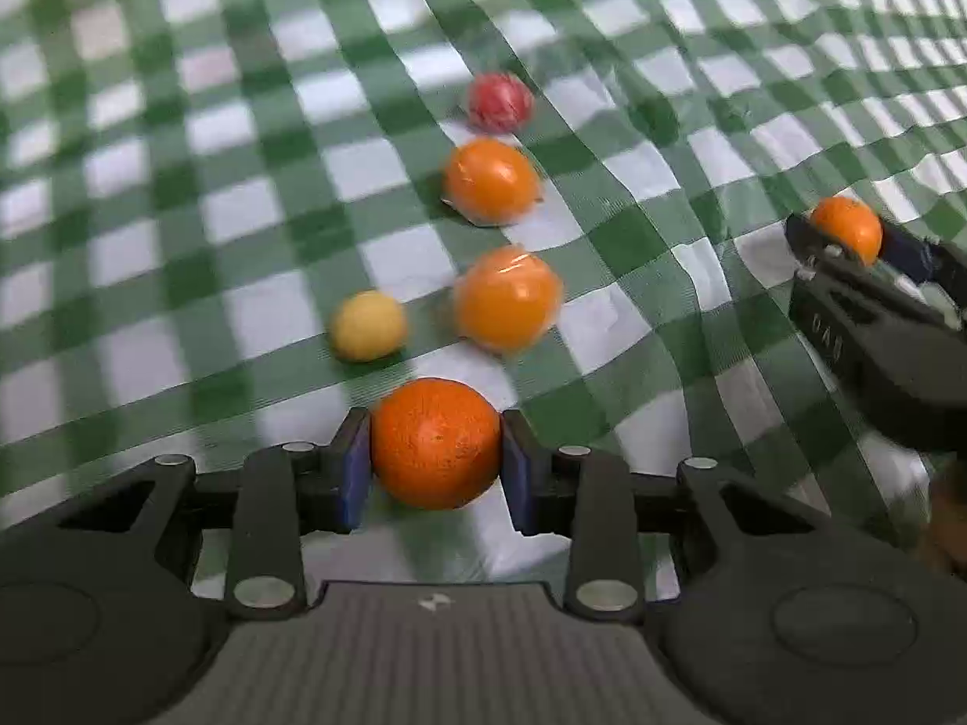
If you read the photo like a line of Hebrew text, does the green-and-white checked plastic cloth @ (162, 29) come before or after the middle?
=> after
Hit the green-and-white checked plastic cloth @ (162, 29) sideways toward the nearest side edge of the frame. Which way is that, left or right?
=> left
